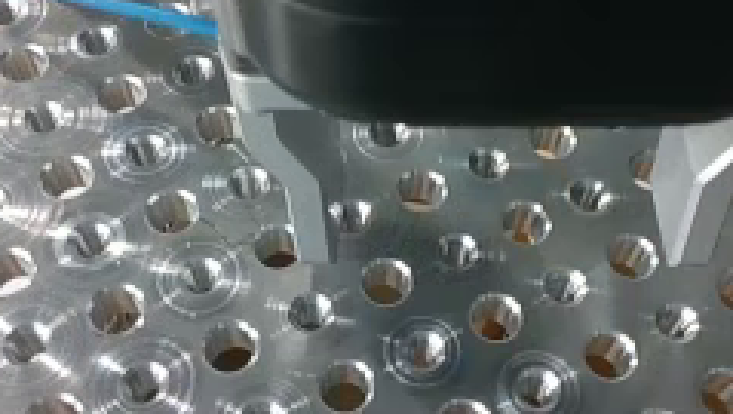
Q: Pick the farther one: the point at (529, 145) or the point at (295, 121). Reply in plain English.
A: The point at (529, 145), by depth.
